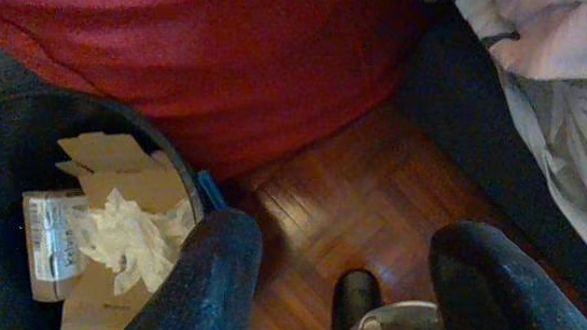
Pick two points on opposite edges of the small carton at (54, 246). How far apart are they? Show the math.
Real size ≈ 12.8 cm
Edge pixels: (54, 191), (54, 301)
Size in pixels = 301 − 191 = 110 px
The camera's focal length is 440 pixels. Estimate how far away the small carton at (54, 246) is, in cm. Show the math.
Depth = focal length × real size ÷ size in pixels = 440 × 12.8 ÷ 110 = 51.2 cm
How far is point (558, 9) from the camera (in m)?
0.248
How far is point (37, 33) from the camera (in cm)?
26.9
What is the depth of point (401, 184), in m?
0.639
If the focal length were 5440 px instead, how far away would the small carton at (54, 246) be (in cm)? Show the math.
Depth = focal length × real size ÷ size in pixels = 5440 × 12.8 ÷ 110 = 633.0 cm
